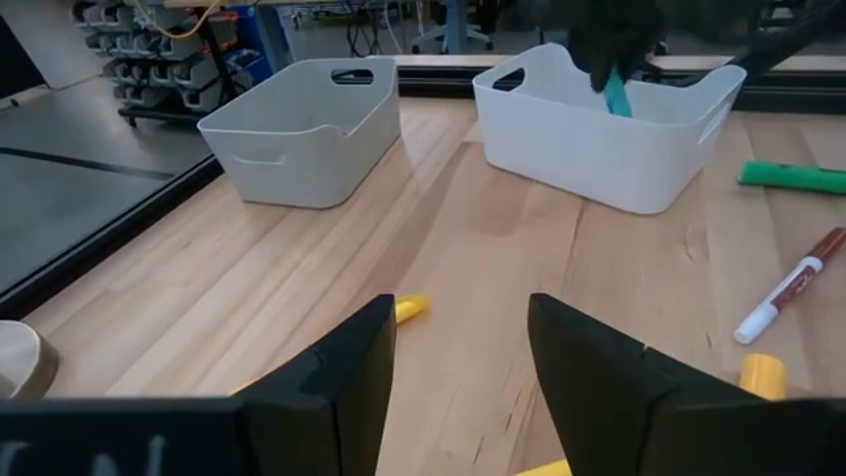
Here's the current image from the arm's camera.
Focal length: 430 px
Would it be wrong to say the gripper is to the left of the teal marker at 610,91 in the wrist camera image?
[1] no [2] yes
Answer:
1
Would shifting the yellow marker at 413,304 to the right, in the camera's view, reduce its clearance from the green marker at 803,177?
[1] yes [2] no
Answer:
1
If the green marker at 803,177 were moved slightly rightward in the frame, would it get farther from the teal marker at 610,91 in the image?
[1] yes [2] no
Answer:
1
